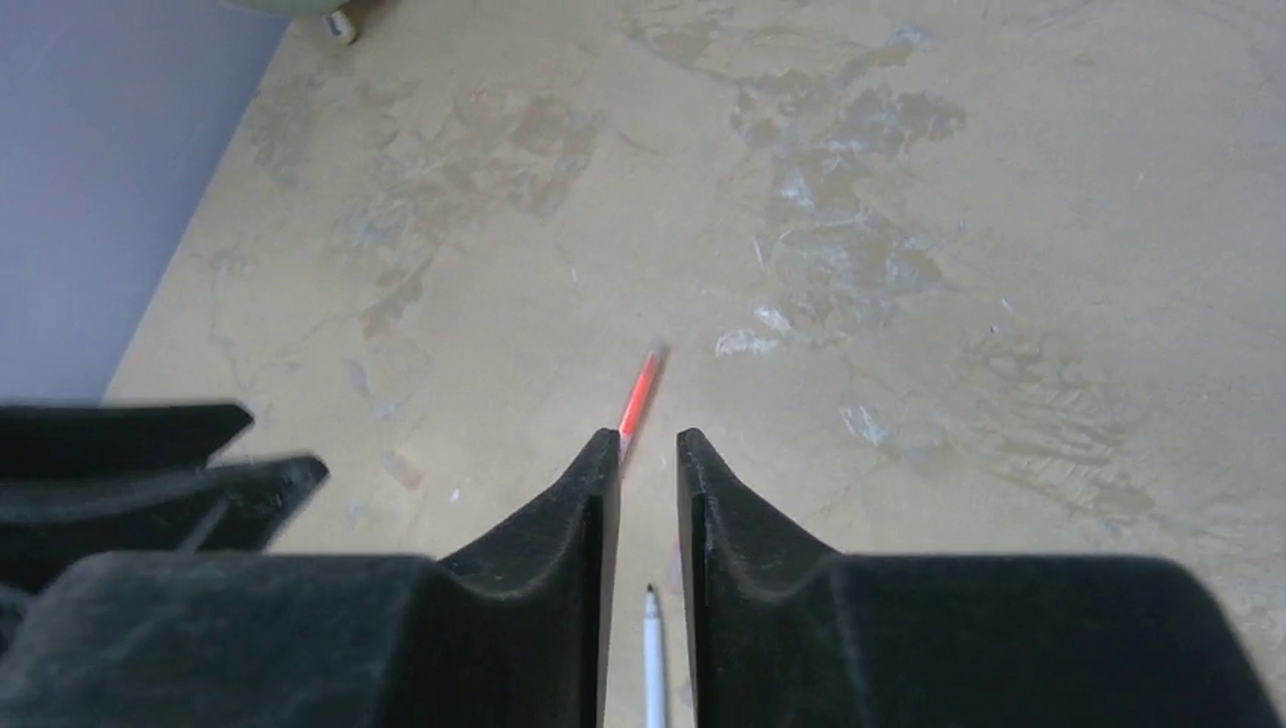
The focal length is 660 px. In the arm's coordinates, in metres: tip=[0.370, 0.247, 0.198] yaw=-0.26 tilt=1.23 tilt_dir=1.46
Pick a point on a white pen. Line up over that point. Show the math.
White pen: pixel (654, 643)
Spot straight below the gripper: (808, 514)
Gap right in the picture ≈ -0.079 m
Gap up in the picture ≈ -0.060 m
Picture right, in the arm's axes = (cos(yaw), sin(yaw)) = (cos(-0.26), sin(-0.26)) = (0.966, -0.257)
Picture up, in the arm's axes = (-sin(yaw), cos(yaw)) = (0.257, 0.966)
Move = gap right × picture right + gap up × picture up = -0.079 × (0.966, -0.257) + (-0.060) × (0.257, 0.966) = (-0.092, -0.038) m
Goal = tip + move = (0.370, 0.247) + (-0.092, -0.038) = (0.278, 0.209) m
Length of the move = √((-0.092)² + (-0.038)²) = 0.100 m
Lined up to begin with (within 0.02 m)? 0.100 ≥ 0.02, so no
